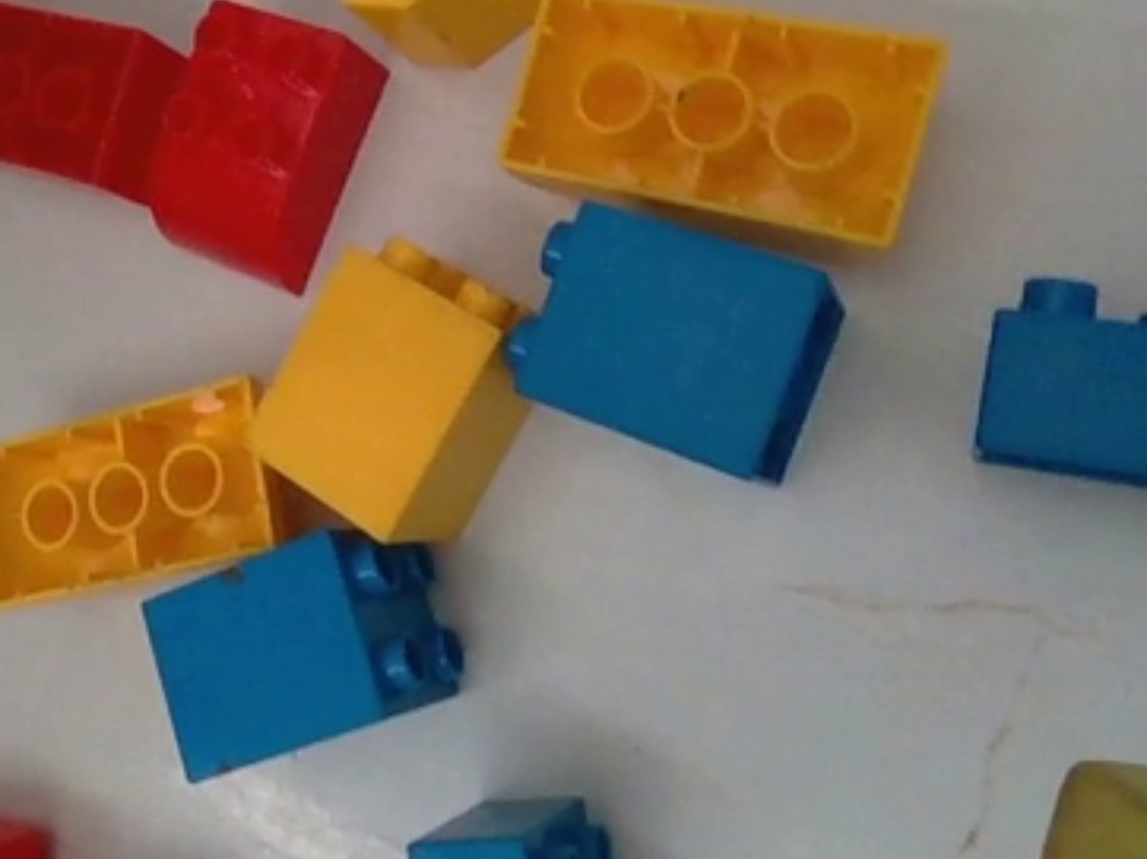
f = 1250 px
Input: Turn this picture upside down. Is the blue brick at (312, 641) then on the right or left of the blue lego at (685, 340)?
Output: right
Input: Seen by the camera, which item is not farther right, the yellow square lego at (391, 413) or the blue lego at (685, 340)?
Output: the yellow square lego
